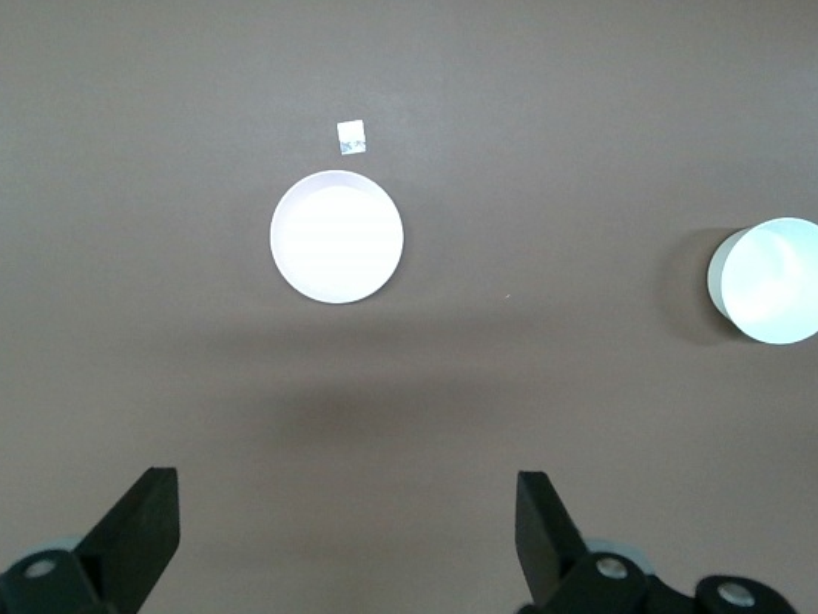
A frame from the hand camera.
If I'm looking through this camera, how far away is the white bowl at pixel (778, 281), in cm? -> 56.0
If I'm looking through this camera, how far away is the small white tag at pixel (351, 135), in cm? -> 54.5
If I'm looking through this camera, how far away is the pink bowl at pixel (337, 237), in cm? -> 55.5
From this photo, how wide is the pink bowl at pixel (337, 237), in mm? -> 128
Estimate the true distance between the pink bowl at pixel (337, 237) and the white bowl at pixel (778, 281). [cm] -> 43.6
